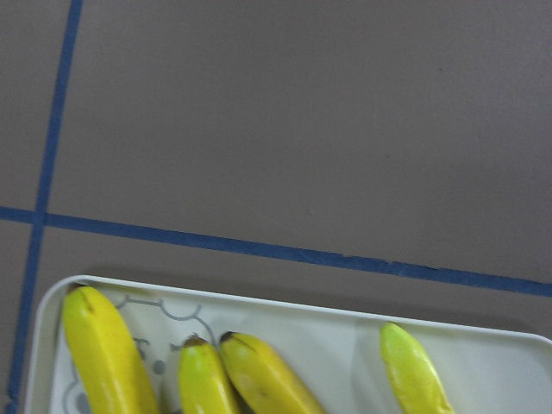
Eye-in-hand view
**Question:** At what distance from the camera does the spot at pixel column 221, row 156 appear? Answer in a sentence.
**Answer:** That's 30.9 centimetres.

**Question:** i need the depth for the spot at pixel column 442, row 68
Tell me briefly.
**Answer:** About 30.5 centimetres from the camera.

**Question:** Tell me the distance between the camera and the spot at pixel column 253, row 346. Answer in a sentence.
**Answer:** The spot at pixel column 253, row 346 sits about 26.8 centimetres away.

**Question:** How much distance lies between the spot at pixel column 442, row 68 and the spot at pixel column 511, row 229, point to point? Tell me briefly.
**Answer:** 13.1 centimetres

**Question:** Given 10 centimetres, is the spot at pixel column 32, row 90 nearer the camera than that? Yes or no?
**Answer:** No

